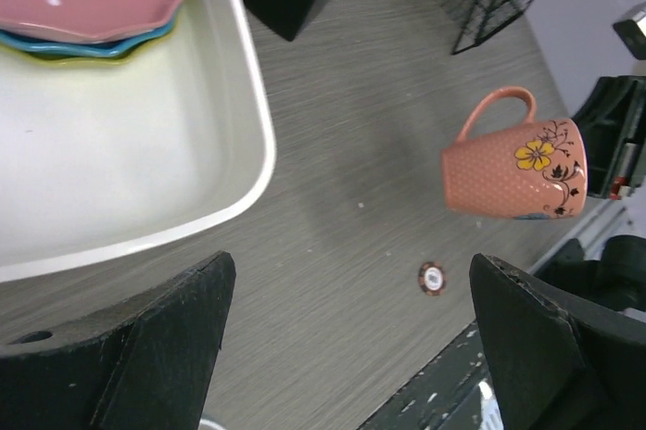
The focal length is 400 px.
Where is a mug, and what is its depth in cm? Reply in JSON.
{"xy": [513, 170], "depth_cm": 29.8}
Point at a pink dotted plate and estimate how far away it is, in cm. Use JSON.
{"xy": [60, 13], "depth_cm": 27.0}
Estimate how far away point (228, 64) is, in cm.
33.3
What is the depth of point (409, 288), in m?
0.453
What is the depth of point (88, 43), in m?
0.279
